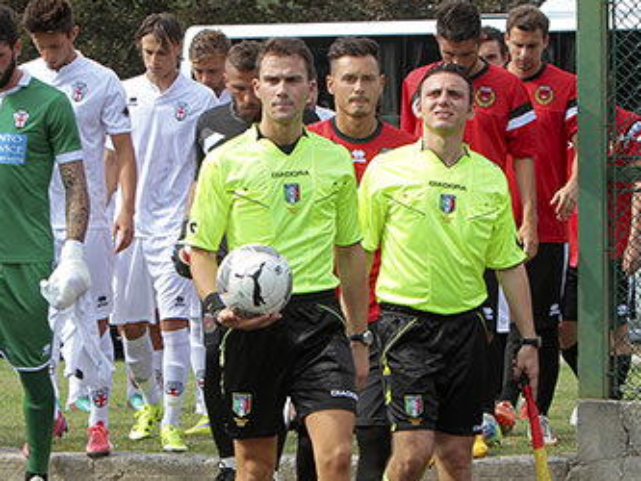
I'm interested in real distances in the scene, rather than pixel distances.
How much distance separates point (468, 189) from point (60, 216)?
573 cm

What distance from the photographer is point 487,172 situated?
16.2 meters

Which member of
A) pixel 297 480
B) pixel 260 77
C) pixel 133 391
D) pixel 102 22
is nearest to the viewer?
pixel 260 77

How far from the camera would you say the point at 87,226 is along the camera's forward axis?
64.6 feet

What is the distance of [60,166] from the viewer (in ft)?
63.1

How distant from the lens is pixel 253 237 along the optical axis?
14.9m

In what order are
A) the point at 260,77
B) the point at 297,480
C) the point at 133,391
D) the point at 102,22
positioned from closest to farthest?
the point at 260,77 → the point at 297,480 → the point at 133,391 → the point at 102,22

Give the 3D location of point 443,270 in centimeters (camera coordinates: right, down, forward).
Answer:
(51, 12, 1591)

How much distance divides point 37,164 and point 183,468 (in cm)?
193

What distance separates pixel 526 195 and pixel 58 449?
11.1ft

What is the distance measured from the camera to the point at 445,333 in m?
15.9

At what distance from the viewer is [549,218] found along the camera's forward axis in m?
21.4

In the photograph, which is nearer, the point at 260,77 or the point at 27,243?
the point at 260,77

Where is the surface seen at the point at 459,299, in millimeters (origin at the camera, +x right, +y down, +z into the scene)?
(577, 244, 15945)

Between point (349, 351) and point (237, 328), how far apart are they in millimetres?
741

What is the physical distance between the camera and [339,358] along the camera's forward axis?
14.7m

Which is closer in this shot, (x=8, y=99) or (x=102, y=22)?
(x=8, y=99)

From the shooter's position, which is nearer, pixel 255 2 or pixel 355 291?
pixel 355 291

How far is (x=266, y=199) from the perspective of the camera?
14.8 metres

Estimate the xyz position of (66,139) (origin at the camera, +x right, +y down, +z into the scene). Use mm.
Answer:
(-1268, -504, 19127)

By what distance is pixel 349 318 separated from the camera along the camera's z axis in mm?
15443

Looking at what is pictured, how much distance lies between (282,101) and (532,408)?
3.12m

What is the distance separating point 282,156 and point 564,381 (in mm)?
18393
